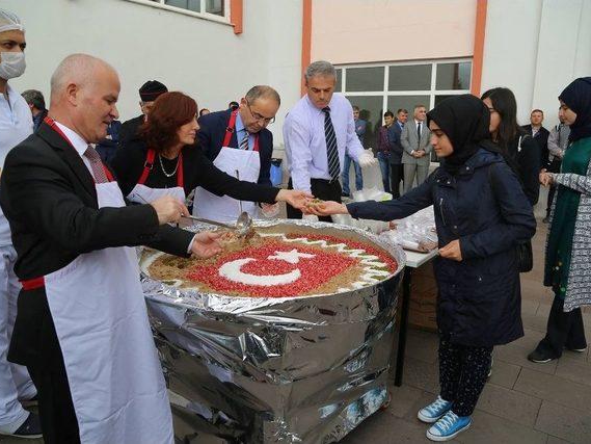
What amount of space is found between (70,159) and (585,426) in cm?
292

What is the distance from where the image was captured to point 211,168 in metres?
2.86

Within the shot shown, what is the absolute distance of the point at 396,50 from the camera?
1014 centimetres

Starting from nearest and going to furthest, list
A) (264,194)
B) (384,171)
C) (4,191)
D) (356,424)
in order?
(4,191), (356,424), (264,194), (384,171)

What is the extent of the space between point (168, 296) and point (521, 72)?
29.5 feet

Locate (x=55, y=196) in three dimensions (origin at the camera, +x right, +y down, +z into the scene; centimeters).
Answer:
(-69, -7, 129)

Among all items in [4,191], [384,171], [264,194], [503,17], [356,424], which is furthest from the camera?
[384,171]

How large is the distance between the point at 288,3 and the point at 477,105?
35.6ft

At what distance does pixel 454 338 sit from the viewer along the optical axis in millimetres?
2264

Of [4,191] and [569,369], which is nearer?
[4,191]

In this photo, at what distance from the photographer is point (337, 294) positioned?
179cm

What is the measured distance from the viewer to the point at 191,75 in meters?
10.5

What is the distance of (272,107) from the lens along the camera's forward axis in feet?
9.84

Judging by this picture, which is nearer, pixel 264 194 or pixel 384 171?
pixel 264 194

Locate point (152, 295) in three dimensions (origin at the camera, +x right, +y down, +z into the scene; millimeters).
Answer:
(-593, 305, 1858)

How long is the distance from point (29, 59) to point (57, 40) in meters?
0.64

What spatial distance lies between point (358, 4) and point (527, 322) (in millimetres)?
8817

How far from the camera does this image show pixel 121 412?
1641 mm

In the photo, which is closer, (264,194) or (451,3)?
(264,194)

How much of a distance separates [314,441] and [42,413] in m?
1.13

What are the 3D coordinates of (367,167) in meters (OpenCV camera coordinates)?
(0.61, -0.46, 3.86)

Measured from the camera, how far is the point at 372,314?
197cm

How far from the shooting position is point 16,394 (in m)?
2.42
